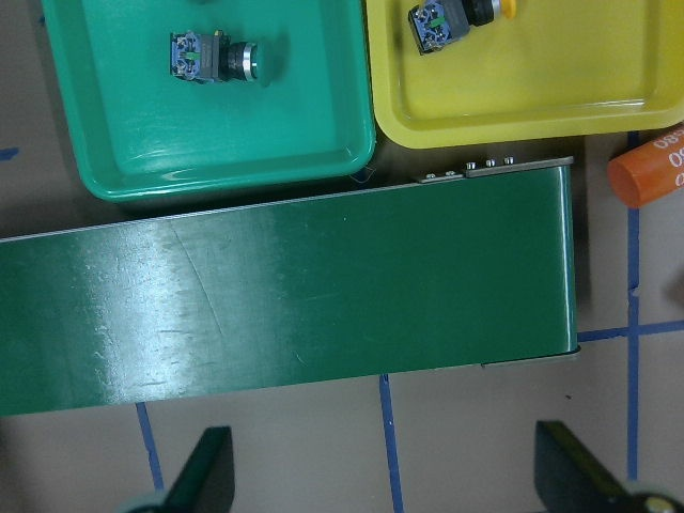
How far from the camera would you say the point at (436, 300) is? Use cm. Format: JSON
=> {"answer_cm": 39.0}
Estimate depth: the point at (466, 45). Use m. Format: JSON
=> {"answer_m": 0.413}
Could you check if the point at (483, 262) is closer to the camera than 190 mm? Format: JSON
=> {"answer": false}
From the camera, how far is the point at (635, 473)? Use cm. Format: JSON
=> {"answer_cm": 50.0}
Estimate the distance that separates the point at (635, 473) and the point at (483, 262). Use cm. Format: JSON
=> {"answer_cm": 30.9}
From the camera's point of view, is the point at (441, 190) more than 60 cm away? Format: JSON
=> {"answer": false}
